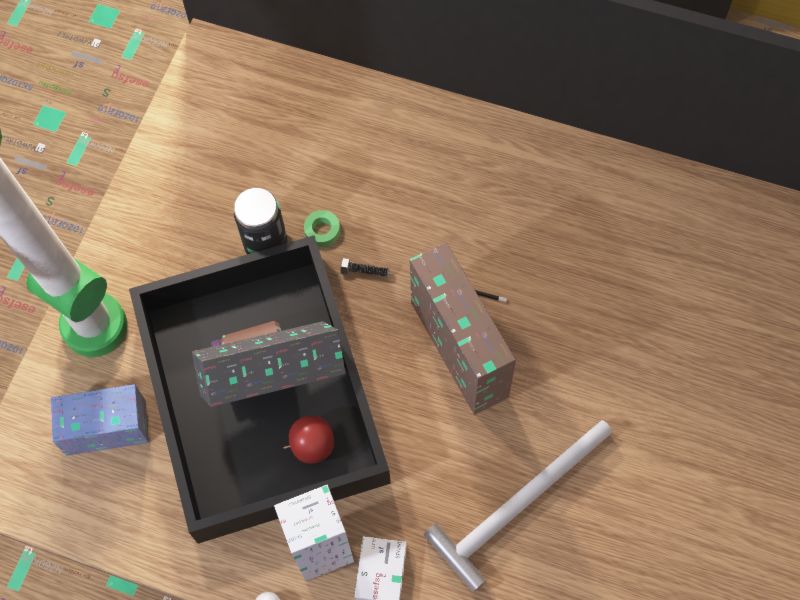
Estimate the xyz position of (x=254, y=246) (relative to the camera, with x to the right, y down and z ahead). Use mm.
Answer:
(-230, -85, 1940)

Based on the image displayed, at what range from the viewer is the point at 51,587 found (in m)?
2.57

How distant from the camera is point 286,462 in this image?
1.86 metres

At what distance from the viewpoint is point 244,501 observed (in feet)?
6.04

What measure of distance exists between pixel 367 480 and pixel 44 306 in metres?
1.31

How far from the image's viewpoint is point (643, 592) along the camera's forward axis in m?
1.78

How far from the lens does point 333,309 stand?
188.2 cm

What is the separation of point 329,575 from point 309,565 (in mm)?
95

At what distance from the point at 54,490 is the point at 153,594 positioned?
0.77m

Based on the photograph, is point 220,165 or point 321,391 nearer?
point 321,391

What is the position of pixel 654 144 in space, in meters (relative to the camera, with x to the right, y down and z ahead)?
(0.426, -0.260, 2.051)

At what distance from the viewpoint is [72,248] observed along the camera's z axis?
287.6 cm

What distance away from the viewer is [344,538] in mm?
1649

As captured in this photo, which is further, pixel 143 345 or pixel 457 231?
pixel 457 231

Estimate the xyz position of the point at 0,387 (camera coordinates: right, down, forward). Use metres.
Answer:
(-0.894, 0.196, 2.744)

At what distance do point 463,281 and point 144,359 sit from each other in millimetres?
531

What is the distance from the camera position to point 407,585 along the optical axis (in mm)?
1789

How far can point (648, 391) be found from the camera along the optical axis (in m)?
1.90

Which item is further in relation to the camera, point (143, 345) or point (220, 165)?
point (220, 165)

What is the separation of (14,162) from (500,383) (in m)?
1.65

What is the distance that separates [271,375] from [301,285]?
0.821 ft
